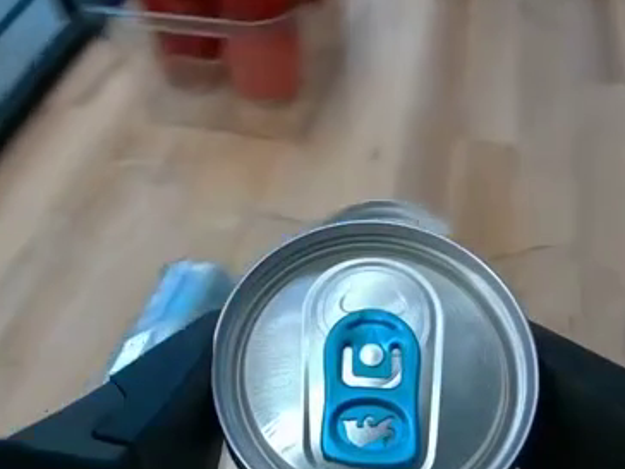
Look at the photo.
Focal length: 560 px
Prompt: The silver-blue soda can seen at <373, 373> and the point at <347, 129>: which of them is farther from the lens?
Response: point at <347, 129>

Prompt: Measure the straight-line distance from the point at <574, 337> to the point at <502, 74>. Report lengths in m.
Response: 0.247

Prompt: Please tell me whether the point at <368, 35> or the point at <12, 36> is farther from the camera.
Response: point at <12, 36>

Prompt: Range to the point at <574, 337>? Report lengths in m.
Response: 0.317

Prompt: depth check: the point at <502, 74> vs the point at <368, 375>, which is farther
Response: point at <502, 74>

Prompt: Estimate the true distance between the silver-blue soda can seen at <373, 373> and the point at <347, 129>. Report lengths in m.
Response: 0.371

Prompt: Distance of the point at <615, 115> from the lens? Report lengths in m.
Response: 0.428

